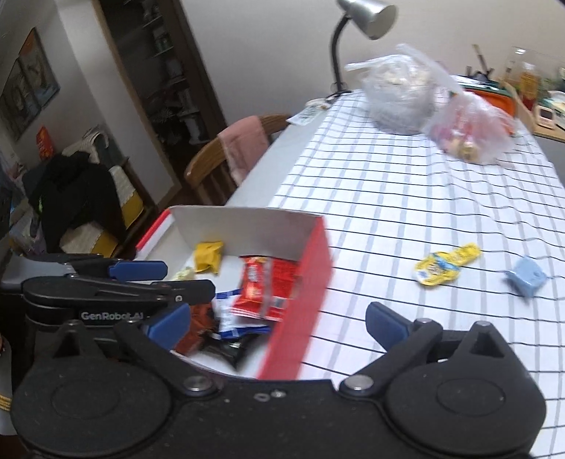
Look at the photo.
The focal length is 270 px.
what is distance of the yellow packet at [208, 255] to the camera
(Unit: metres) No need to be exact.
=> That's 0.45 m.
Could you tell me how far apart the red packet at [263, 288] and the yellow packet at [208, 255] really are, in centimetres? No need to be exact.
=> Just about 15 cm.
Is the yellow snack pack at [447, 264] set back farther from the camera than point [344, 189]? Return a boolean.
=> false
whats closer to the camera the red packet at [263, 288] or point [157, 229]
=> Should be the red packet at [263, 288].
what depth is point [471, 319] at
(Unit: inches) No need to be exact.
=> Roughly 11 in from the viewpoint.
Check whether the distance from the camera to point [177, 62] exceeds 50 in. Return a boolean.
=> true
